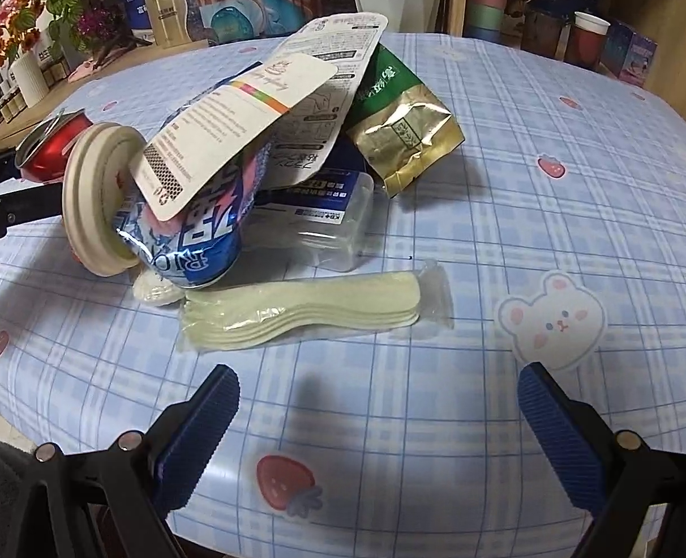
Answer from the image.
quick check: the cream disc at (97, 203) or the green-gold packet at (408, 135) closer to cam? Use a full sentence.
Of the green-gold packet at (408, 135) and the cream disc at (97, 203), the one nearer the lens is the cream disc.
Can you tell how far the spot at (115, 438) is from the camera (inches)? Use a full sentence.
Seen from the camera, the spot at (115, 438) lies at a depth of 5.4 inches.
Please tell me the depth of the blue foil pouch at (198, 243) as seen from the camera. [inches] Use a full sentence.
The blue foil pouch at (198, 243) lies at roughly 5.8 inches from the camera.
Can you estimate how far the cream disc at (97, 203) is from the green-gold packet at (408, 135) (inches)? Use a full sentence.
The cream disc at (97, 203) lies at a distance from the green-gold packet at (408, 135) of about 6.6 inches.
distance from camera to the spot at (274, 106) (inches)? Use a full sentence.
The distance between the camera and the spot at (274, 106) comes out to 5.7 inches.
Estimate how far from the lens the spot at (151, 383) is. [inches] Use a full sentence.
Along the camera's viewing axis, the spot at (151, 383) is 6.1 inches out.
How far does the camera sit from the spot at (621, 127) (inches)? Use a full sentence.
The distance between the camera and the spot at (621, 127) comes out to 10.8 inches.
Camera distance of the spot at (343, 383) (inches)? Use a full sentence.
The photo places the spot at (343, 383) at a depth of 5.9 inches.
